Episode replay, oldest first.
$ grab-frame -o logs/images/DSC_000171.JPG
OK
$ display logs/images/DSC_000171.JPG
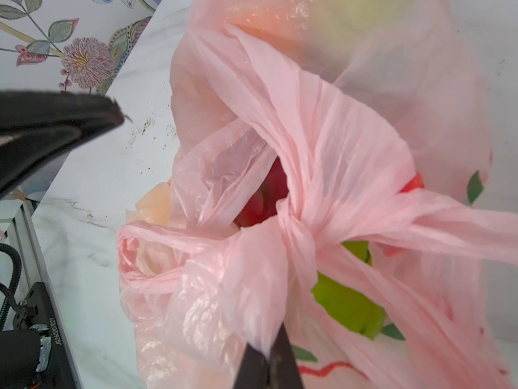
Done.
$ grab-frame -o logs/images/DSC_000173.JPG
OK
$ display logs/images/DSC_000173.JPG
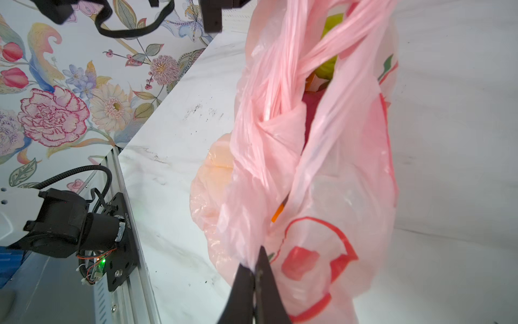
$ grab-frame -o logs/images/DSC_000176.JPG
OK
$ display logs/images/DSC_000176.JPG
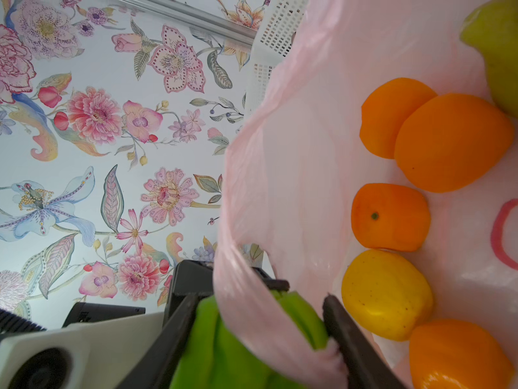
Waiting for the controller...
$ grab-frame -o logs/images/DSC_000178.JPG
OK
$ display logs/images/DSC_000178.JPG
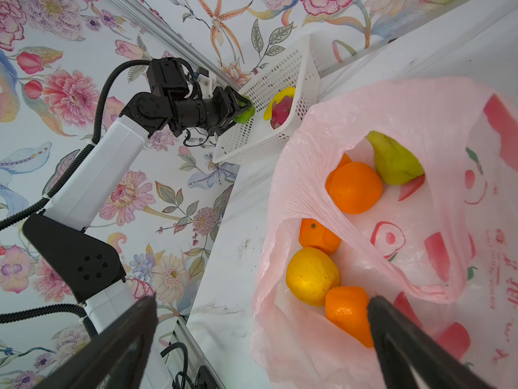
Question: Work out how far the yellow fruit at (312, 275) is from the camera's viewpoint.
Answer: In camera coordinates, the yellow fruit at (312, 275) has a depth of 0.312 m.

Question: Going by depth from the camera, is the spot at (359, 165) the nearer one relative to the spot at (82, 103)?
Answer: yes

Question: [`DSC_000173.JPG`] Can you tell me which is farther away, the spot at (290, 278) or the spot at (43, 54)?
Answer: Comparing the spot at (290, 278) with the spot at (43, 54), the object at greater depth is the spot at (43, 54).

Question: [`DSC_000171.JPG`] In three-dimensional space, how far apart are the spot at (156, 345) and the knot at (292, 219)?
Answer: The direct distance between the spot at (156, 345) and the knot at (292, 219) works out to 0.105 m.

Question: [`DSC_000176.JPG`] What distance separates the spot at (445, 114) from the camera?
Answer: From where the picture was taken, the spot at (445, 114) is about 0.164 m away.

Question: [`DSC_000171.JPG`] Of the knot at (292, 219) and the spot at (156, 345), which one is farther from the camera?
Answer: Comparing the spot at (156, 345) with the knot at (292, 219), the object at greater depth is the spot at (156, 345).

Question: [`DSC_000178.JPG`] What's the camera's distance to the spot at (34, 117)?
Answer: Relative to the camera, the spot at (34, 117) sits at a depth of 0.510 m.

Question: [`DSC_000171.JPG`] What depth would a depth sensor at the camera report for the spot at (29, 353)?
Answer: The distance between the lens and the spot at (29, 353) is 0.333 m.

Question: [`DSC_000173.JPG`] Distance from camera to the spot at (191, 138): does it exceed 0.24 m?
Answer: yes

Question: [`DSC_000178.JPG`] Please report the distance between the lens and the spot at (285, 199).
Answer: In camera coordinates, the spot at (285, 199) has a depth of 0.241 m.

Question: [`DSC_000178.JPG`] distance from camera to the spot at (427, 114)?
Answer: The spot at (427, 114) appears at a camera distance of 0.151 m.

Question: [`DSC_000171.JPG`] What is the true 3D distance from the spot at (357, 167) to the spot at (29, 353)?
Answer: The spot at (29, 353) lies at a distance from the spot at (357, 167) of about 0.430 m.

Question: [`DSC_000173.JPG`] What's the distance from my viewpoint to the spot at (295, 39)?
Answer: In camera coordinates, the spot at (295, 39) has a depth of 0.085 m.

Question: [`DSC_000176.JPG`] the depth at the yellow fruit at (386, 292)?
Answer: The yellow fruit at (386, 292) is at a depth of 0.198 m.

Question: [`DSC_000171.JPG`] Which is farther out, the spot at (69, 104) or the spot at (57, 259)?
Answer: Comparing how far the spot at (69, 104) and the spot at (57, 259) are from the camera, the farther is the spot at (57, 259).

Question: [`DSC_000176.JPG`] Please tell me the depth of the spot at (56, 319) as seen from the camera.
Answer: The spot at (56, 319) has a depth from the camera of 0.555 m.

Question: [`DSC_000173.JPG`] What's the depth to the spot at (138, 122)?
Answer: The spot at (138, 122) sits 0.619 m from the camera.

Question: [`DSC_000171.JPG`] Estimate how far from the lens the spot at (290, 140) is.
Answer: The spot at (290, 140) has a depth from the camera of 0.102 m.

